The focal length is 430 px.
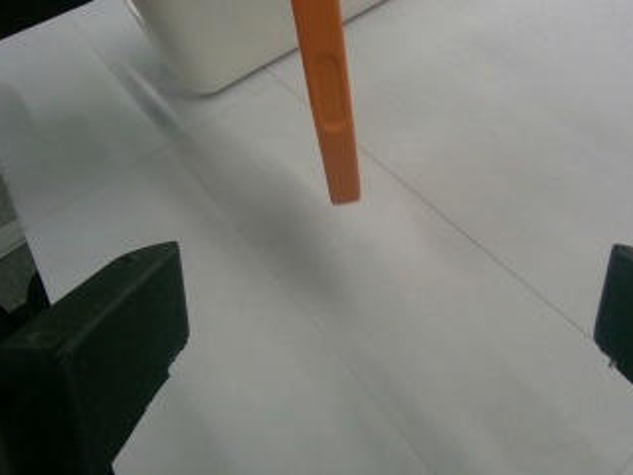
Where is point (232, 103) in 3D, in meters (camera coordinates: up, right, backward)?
(0.098, -0.061, -0.321)

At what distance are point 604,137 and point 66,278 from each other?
0.329 metres

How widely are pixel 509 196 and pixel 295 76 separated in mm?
182

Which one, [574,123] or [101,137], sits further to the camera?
[101,137]

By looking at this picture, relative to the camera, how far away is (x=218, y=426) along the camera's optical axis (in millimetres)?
200

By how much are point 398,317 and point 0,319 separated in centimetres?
24.1

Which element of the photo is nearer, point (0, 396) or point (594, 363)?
point (0, 396)

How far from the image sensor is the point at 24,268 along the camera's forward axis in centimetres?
117.0

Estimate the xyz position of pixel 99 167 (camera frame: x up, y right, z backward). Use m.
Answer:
(0.049, -0.150, -0.310)

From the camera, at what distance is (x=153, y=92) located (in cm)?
34.6

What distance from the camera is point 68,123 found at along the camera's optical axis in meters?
0.343

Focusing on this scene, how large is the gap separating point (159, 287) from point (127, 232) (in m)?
0.208

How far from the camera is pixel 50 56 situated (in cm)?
40.0

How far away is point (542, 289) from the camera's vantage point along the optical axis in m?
0.201

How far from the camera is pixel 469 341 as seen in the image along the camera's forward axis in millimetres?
196

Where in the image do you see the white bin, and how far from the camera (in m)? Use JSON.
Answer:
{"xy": [218, 40], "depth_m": 0.295}

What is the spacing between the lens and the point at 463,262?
0.218 meters
